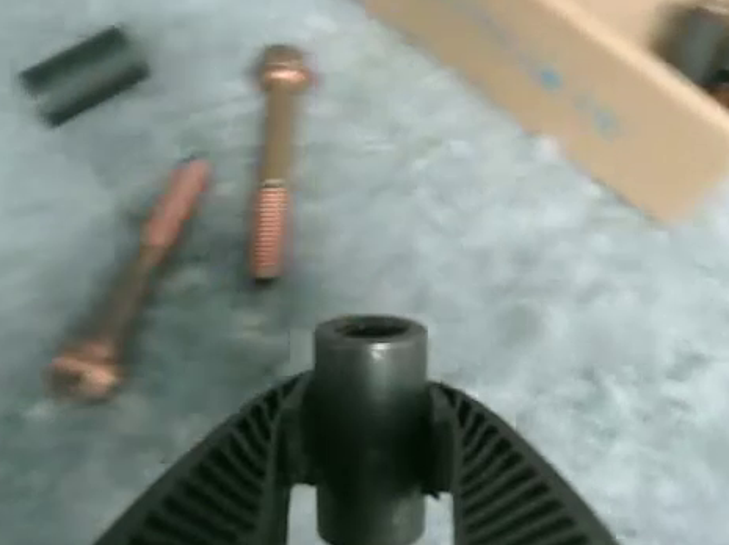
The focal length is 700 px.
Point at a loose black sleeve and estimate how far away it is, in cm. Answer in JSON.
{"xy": [82, 74], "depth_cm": 20.8}
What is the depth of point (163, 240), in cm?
20.0
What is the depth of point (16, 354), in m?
0.188
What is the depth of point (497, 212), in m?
0.229
